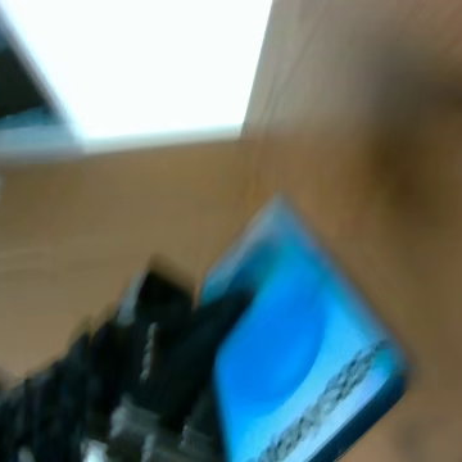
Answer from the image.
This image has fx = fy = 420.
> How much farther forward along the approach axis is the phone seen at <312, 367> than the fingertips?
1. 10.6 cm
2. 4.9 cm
2
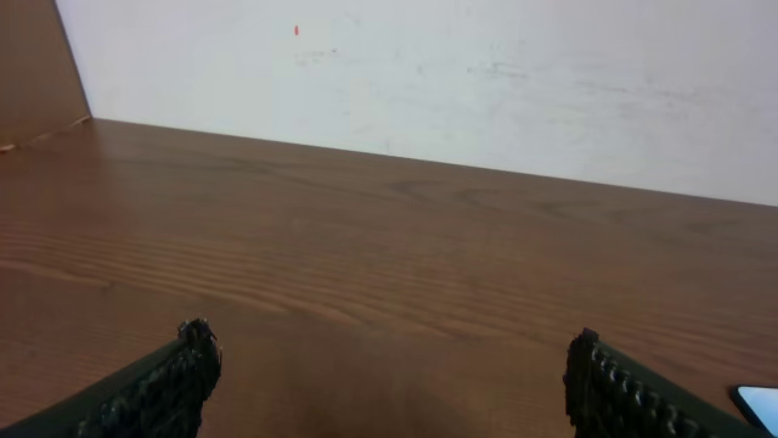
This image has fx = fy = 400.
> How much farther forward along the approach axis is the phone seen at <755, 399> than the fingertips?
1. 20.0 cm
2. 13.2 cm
2
